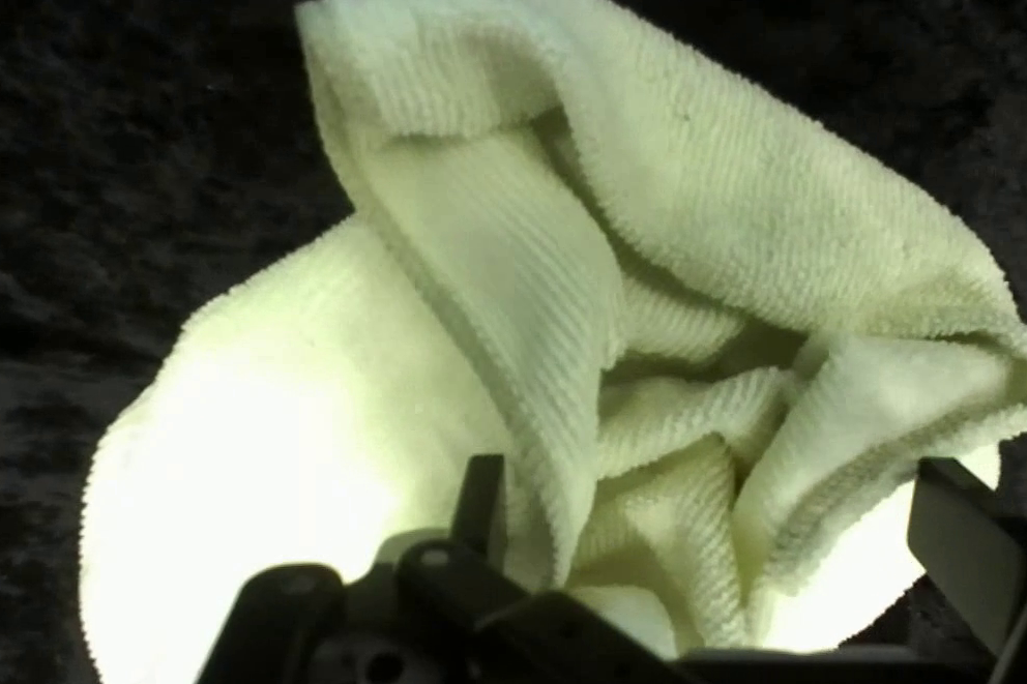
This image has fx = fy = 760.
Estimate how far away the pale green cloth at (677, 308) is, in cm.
16.7
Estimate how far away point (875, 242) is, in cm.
15.6
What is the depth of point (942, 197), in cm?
17.9
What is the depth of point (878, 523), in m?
0.172
